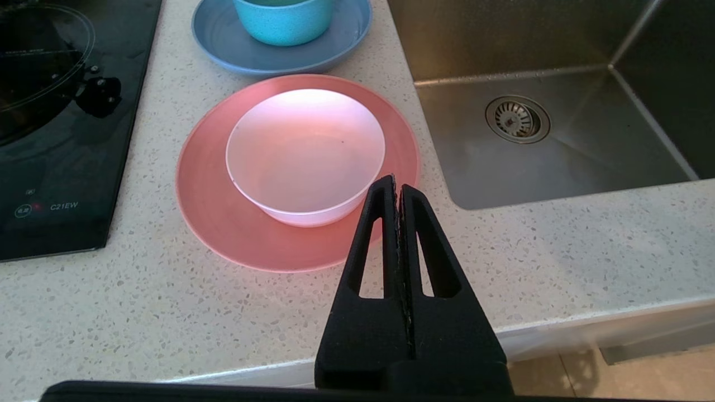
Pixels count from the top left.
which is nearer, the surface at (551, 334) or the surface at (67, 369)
surface at (67, 369)
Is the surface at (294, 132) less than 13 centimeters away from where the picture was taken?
No.
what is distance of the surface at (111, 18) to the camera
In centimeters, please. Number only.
43.5
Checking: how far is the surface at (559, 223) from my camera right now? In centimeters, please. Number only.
29.7
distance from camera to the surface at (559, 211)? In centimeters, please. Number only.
30.2
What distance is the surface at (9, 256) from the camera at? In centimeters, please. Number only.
27.6
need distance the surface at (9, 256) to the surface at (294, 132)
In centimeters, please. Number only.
23.9
